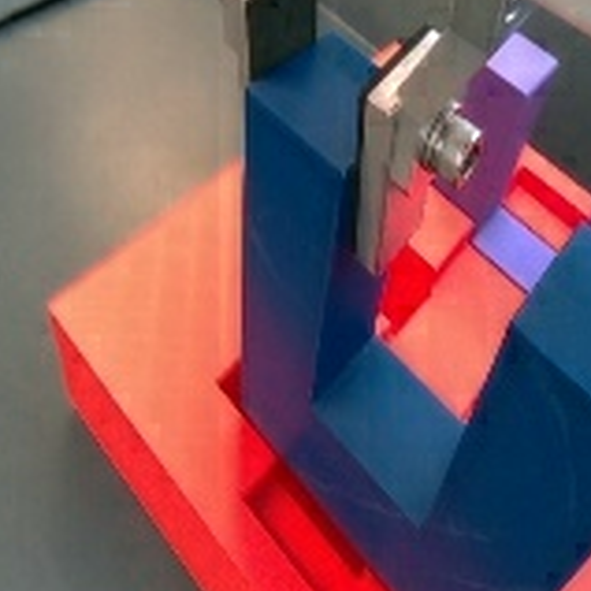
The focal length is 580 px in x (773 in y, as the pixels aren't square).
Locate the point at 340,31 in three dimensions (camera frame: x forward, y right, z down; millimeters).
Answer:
(442, 34, -151)

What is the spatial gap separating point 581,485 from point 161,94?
0.328m

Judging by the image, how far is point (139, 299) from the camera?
22.8 cm

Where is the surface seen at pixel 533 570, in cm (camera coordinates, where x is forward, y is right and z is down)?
(12.6, 5.2, 4.5)

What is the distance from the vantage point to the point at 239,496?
19.3cm

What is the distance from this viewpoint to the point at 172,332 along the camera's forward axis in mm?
222

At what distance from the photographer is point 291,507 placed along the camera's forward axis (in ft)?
0.672

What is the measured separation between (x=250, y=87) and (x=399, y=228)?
0.042m

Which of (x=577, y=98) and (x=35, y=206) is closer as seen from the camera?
(x=35, y=206)

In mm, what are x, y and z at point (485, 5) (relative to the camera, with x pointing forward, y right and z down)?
(99, 32, -37)

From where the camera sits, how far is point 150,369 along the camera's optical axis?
21.2 centimetres

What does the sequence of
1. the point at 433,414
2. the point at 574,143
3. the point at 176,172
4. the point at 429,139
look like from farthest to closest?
the point at 574,143, the point at 176,172, the point at 433,414, the point at 429,139

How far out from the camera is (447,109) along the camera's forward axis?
111 mm

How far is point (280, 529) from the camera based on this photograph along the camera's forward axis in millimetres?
200

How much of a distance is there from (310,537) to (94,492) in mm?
99

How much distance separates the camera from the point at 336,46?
0.142 m

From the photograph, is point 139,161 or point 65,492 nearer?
point 65,492

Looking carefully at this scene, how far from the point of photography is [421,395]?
177 millimetres

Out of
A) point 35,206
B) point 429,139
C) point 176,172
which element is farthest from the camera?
point 176,172

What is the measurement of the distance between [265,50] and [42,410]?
18.2cm

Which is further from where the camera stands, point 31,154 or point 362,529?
point 31,154

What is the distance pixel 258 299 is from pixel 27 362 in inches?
6.07

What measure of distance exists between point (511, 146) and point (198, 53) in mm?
233
